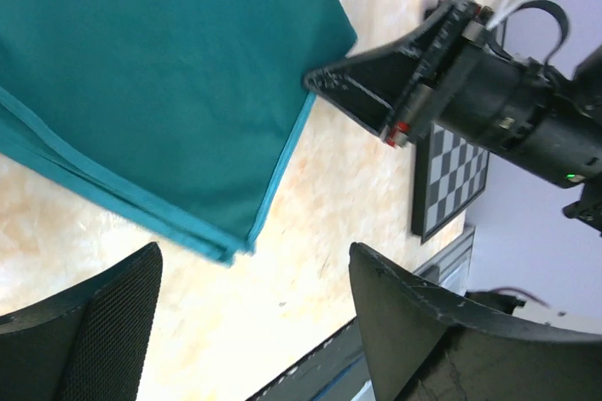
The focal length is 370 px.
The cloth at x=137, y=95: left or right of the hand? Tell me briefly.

Left, I think.

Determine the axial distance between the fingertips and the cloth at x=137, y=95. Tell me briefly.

About 0.105 m, forward only.

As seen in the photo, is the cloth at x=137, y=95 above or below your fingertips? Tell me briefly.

The cloth at x=137, y=95 appears above the fingertips in the photo.

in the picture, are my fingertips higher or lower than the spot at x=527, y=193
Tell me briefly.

The fingertips are lower in the picture.

